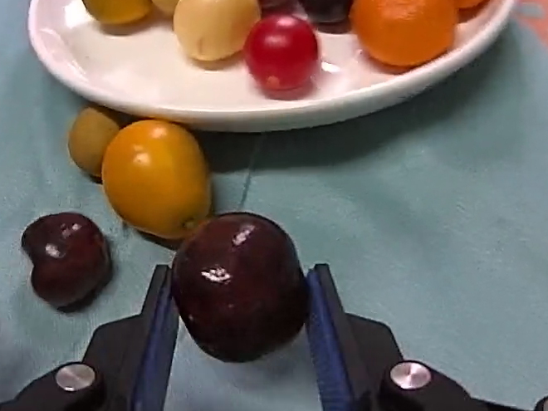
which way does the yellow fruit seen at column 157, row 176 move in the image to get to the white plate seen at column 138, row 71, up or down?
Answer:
up
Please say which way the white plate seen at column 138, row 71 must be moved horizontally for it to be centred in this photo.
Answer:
right
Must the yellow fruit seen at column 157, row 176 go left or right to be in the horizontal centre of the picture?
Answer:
right
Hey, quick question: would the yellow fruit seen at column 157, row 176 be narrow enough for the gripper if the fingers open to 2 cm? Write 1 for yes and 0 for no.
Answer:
0
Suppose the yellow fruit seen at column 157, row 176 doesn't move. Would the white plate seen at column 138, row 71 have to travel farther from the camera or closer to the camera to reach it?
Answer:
closer
